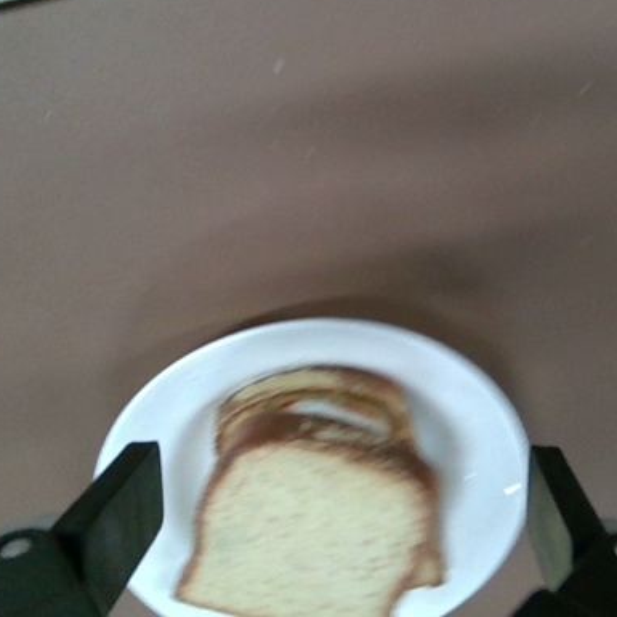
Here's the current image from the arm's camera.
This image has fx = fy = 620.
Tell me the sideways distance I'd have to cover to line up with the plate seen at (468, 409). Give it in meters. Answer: Around 0.051 meters to the right.
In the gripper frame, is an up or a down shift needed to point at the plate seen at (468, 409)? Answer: You'd move down.
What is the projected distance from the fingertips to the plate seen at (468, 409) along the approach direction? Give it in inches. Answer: 5.8 inches forward.
